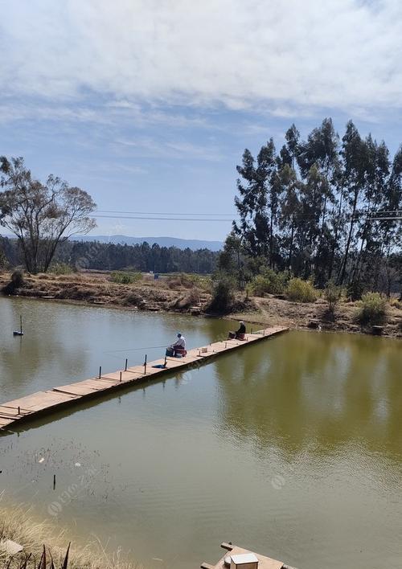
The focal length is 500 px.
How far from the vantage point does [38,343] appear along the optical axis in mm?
15992

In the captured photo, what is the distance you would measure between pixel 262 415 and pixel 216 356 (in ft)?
18.8

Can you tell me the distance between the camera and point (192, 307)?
2780 centimetres

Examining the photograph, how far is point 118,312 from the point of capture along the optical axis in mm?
26906

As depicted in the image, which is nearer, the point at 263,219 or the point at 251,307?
the point at 251,307

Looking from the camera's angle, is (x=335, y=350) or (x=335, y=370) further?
(x=335, y=350)

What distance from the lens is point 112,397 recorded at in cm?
1099

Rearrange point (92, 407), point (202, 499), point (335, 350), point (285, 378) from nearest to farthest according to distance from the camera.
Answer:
point (202, 499)
point (92, 407)
point (285, 378)
point (335, 350)

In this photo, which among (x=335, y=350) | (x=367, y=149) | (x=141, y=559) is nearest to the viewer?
(x=141, y=559)

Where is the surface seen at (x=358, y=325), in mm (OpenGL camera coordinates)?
(7746, -2040, -24547)

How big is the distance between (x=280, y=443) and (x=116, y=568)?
4742mm

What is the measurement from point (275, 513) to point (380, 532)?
1.32 m

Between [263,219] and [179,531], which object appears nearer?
[179,531]

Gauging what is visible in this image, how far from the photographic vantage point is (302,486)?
730 cm

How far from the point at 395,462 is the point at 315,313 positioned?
1751cm

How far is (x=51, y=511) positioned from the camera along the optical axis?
6.06 meters

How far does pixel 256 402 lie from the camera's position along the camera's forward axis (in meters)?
11.4

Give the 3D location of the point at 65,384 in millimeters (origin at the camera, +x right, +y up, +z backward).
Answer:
(-3087, -2281, -11352)

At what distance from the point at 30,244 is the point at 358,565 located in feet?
127

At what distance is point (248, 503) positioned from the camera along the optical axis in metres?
6.67

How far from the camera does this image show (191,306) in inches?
1101

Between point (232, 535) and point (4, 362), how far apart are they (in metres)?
9.11

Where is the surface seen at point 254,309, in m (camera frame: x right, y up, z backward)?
(2.87, -1.36, -26.75)
